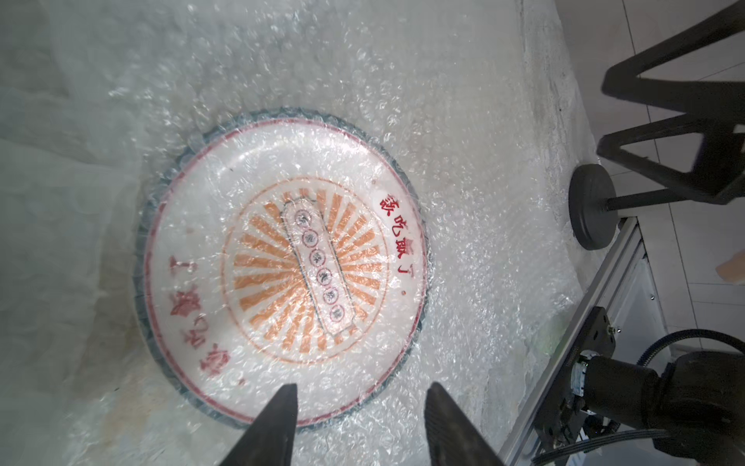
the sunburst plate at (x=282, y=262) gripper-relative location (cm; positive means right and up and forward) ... -5.1, +0.4, +7.0
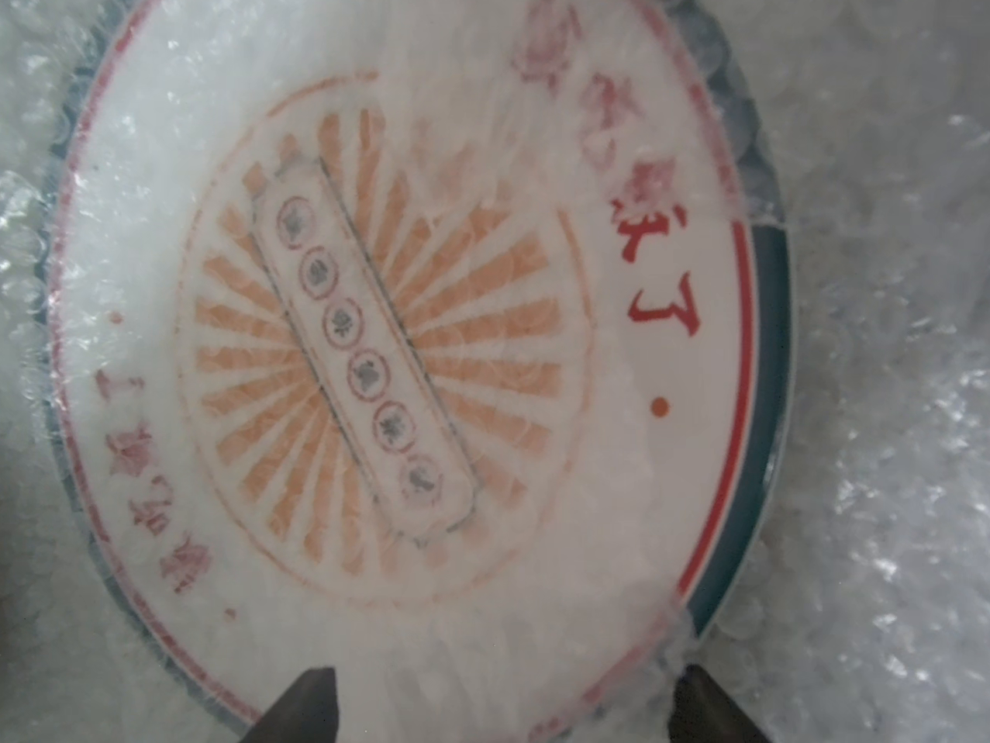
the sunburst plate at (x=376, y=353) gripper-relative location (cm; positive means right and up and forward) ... -3.1, +3.9, +4.4
